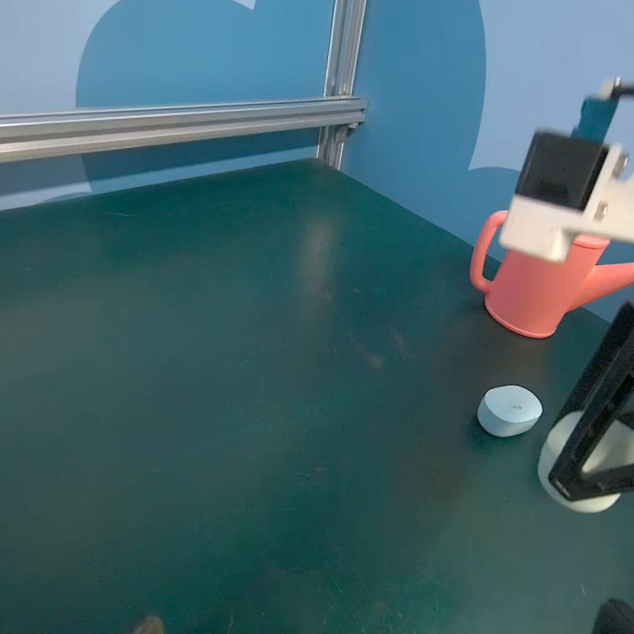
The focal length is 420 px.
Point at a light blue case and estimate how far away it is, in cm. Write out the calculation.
Position in the image: (509, 410)
Edges: (477, 419), (540, 402)
Size in the image = sqrt((540 - 477)**2 + (419 - 402)**2) = 65 px
True size ~ 5.8 cm
Depth = focal length * true size / size in the image = 420 * 5.8 / 65 = 37.5 cm
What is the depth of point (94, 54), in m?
0.43
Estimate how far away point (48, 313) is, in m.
0.34
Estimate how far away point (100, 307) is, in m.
0.36
